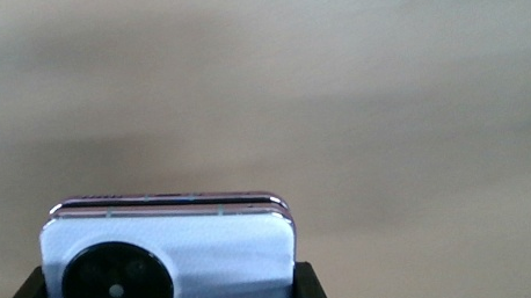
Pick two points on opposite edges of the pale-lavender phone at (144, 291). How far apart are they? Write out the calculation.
Actual size ~ 6.8 cm
Edges: (49, 291), (291, 291)
Size in the image = 291 - 49 = 242 px
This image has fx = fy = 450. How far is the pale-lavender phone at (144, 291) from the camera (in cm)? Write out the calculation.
Distance from the camera = focal length * actual size / size in the image = 450 * 6.8 / 242 = 12.6 cm
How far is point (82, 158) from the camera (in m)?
0.272
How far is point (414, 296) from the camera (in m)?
0.289
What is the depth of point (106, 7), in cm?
25.2
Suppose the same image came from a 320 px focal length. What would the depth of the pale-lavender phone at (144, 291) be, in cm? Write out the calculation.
Distance from the camera = focal length * actual size / size in the image = 320 * 6.8 / 242 = 9.0 cm
